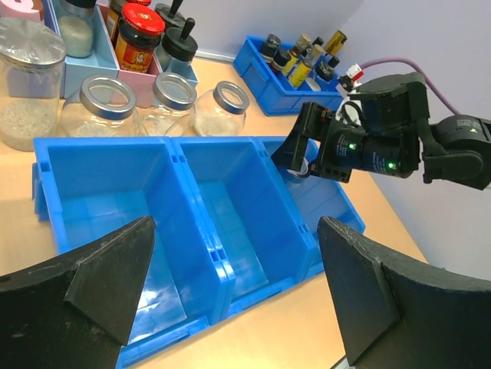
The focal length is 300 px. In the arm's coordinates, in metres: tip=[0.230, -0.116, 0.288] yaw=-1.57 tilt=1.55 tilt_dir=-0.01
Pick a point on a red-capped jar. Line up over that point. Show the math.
Red-capped jar: pixel (142, 26)
Spot straight below the gripper: (119, 334)
Offset right in the image ≈ -0.094 m (measured parallel to the ground, though from here the point appears right of the landing spot)
Offset up in the image ≈ 0.390 m
Image right, in the arm's axes = (cos(yaw), sin(yaw)) = (cos(-1.57), sin(-1.57)) = (0.001, -1.000)
Image up, in the arm's axes = (-sin(yaw), cos(yaw)) = (1.000, 0.001)
Move = offset right × image right + offset up × image up = -0.094 × (0.001, -1.000) + 0.390 × (1.000, 0.001) = (0.390, 0.094) m
Target = tip + move = (0.230, -0.116) + (0.390, 0.094) = (0.620, -0.022) m
Length of the move = √(0.390² + 0.094²) = 0.401 m
Already lined up (within 0.02 m)? 0.401 ≥ 0.02, so no
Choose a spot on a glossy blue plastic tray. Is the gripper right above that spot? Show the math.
Glossy blue plastic tray: pixel (235, 221)
Spot straight below the gripper: (119, 334)
Offset right in the image ≈ 0.147 m
Offset up in the image ≈ 0.197 m
Image right, in the arm's axes = (cos(yaw), sin(yaw)) = (cos(-1.57), sin(-1.57)) = (0.001, -1.000)
Image up, in the arm's axes = (-sin(yaw), cos(yaw)) = (1.000, 0.001)
Move = offset right × image right + offset up × image up = 0.147 × (0.001, -1.000) + 0.197 × (1.000, 0.001) = (0.197, -0.147) m
Target = tip + move = (0.230, -0.116) + (0.197, -0.147) = (0.427, -0.263) m
Length of the move = √(0.197² + (-0.147)²) = 0.246 m
Lined up (within 0.02 m)? 0.246 ≥ 0.02, so no
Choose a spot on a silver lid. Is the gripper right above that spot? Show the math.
Silver lid: pixel (173, 90)
Spot straight below the gripper: (119, 334)
Offset right in the image ≈ -0.023 m (measured parallel to the ground, though from here the point appears right of the landing spot)
Offset up in the image ≈ 0.323 m
Image right, in the arm's axes = (cos(yaw), sin(yaw)) = (cos(-1.57), sin(-1.57)) = (0.001, -1.000)
Image up, in the arm's axes = (-sin(yaw), cos(yaw)) = (1.000, 0.001)
Move = offset right × image right + offset up × image up = -0.023 × (0.001, -1.000) + 0.323 × (1.000, 0.001) = (0.323, 0.023) m
Target = tip + move = (0.230, -0.116) + (0.323, 0.023) = (0.553, -0.093) m
Length of the move = √(0.323² + 0.023²) = 0.324 m
Lined up (within 0.02 m)? 0.324 ≥ 0.02, so no
